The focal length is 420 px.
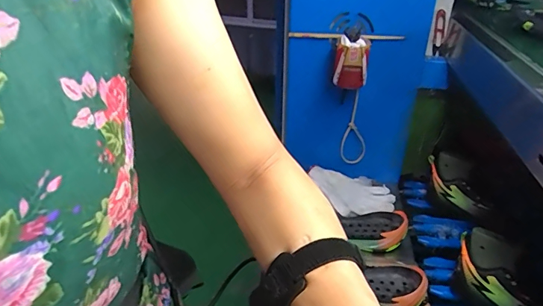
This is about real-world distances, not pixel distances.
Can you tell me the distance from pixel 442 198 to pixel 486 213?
0.10 metres

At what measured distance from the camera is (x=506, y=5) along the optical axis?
917 mm

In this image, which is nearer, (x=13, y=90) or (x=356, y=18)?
(x=13, y=90)

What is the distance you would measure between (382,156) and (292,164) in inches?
25.34

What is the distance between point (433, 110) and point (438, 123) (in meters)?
0.04

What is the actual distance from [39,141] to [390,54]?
2.617 feet

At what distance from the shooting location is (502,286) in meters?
0.64

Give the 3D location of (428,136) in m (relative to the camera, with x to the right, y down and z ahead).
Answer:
(0.371, -0.039, 0.950)

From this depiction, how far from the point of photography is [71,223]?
186 mm

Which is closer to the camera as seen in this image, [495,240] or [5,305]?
[5,305]

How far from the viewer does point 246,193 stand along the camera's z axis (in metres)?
0.35

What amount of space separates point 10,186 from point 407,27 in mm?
805

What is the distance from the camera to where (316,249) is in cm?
29.3

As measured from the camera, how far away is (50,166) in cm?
17.4

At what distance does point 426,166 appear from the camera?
98.3cm

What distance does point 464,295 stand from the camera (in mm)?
709

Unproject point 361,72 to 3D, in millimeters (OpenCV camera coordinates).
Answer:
(178, -157, 804)

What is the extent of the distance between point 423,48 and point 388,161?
269 millimetres

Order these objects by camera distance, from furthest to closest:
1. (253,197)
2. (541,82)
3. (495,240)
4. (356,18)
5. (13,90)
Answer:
1. (356,18)
2. (495,240)
3. (541,82)
4. (253,197)
5. (13,90)

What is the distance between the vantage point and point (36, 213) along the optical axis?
172mm

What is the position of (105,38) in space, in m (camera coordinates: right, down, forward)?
(-0.075, -0.052, 0.202)

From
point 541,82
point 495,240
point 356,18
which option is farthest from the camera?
point 356,18

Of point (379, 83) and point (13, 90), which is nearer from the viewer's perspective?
point (13, 90)
